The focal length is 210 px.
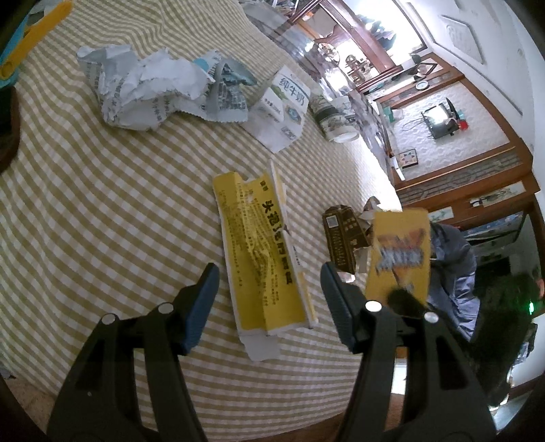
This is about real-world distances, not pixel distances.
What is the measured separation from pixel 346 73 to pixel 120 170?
0.785 metres

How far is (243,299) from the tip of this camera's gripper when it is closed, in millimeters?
30

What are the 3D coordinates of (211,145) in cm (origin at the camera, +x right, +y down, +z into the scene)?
(-4.9, -5.6, 16.1)

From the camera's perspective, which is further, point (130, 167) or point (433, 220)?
point (433, 220)

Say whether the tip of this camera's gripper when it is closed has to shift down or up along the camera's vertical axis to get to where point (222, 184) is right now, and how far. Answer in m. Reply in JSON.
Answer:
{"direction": "up", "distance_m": 0.056}

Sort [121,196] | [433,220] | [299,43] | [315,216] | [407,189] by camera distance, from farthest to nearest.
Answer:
[407,189]
[433,220]
[299,43]
[315,216]
[121,196]

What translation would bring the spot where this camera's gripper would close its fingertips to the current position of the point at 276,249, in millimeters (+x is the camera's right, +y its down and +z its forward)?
(4, -12, 2)

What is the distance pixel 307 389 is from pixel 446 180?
280.4 centimetres

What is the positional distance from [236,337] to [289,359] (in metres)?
0.062

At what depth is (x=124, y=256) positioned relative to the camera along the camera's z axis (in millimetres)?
100

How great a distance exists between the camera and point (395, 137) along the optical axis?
289.6 cm

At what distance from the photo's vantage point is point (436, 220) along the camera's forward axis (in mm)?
1857

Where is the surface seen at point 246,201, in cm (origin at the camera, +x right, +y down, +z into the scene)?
(-1.7, -0.8, 14.4)

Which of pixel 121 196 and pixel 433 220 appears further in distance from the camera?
pixel 433 220

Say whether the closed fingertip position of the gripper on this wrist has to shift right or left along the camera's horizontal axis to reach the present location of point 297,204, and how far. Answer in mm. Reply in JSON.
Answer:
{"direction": "right", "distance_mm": 28}

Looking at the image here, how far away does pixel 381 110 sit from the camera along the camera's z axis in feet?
10.160

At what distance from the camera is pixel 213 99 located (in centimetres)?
15.0

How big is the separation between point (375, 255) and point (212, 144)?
16.4cm

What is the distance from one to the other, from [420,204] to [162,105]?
275.4 centimetres

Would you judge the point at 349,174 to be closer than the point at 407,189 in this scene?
Yes

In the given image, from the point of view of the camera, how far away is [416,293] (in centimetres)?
12.9

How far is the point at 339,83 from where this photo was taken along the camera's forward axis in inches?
18.87

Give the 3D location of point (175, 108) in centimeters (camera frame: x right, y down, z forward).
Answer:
(-6.8, -7.6, 12.6)

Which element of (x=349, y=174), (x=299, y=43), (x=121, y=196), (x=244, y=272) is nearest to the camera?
(x=121, y=196)

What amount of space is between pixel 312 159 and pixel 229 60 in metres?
0.154

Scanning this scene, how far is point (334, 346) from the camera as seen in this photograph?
0.197 m

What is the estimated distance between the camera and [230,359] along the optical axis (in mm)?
124
